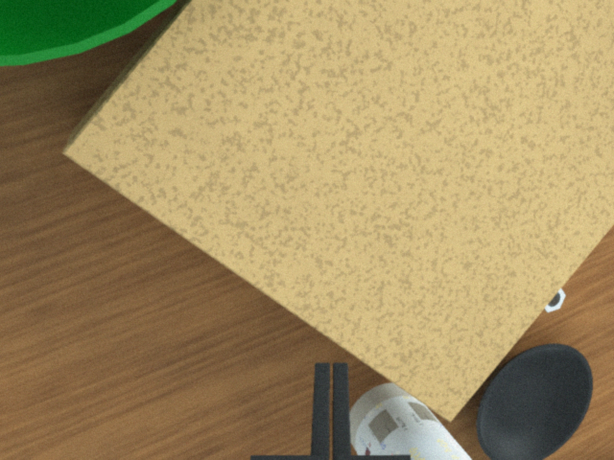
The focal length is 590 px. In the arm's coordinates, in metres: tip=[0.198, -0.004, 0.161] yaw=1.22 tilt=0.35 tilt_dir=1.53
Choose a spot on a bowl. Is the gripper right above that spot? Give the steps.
Bowl: at (534, 402)
Where the gripper would land: (251, 265)
Gap right in the picture ≈ 0.201 m
Gap up in the picture ≈ -0.145 m
Picture right, in the arm's axes = (cos(yaw), sin(yaw)) = (cos(1.22), sin(1.22)) = (0.344, 0.939)
Picture up, in the arm's axes = (-sin(yaw), cos(yaw)) = (-0.939, 0.344)
Move = gap right × picture right + gap up × picture up = 0.201 × (0.344, 0.939) + (-0.145) × (-0.939, 0.344) = (0.205, 0.139) m
New position = tip + move = (0.198, -0.004) + (0.205, 0.139) = (0.403, 0.135) m
Distance to move = √(0.205² + 0.139²) = 0.248 m
Lined up (within 0.02 m)? 0.248 ≥ 0.02, so no
